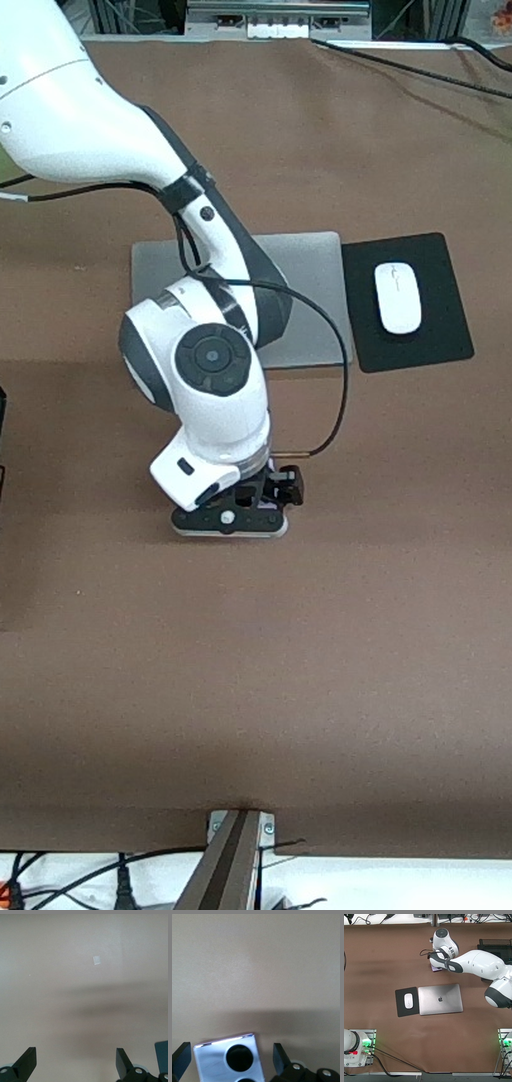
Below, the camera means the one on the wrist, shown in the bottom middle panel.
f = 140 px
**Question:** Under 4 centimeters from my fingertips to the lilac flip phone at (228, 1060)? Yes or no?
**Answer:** Yes.

